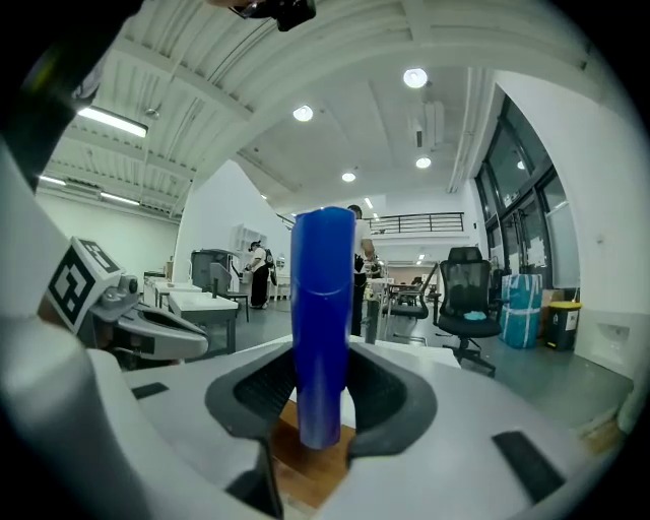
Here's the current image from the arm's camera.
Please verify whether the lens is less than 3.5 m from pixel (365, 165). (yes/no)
No.

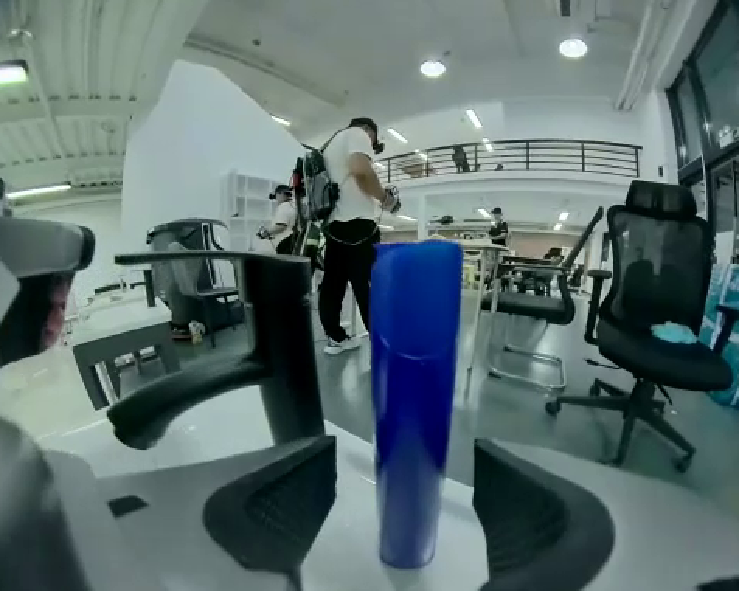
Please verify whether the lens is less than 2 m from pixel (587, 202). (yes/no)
No.

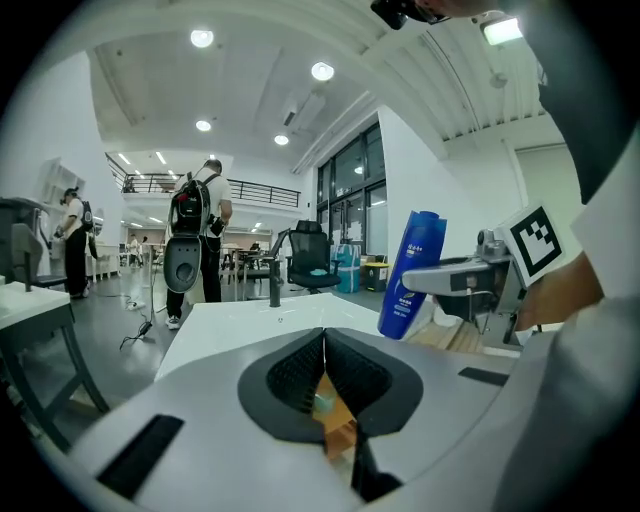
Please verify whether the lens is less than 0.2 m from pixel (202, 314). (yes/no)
No.

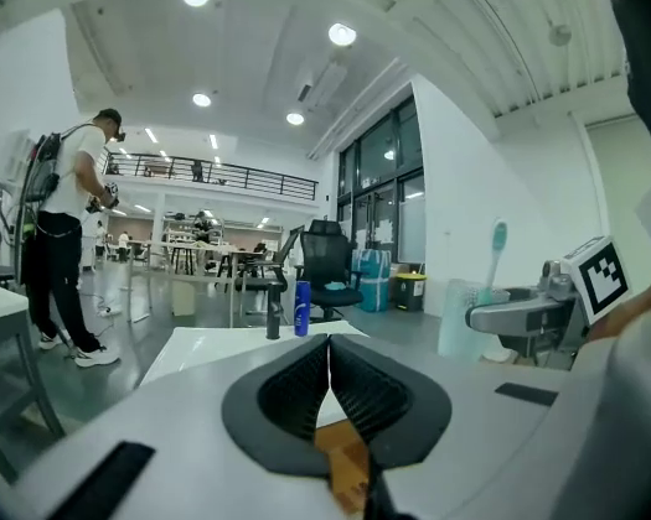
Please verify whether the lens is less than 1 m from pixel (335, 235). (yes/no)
No.

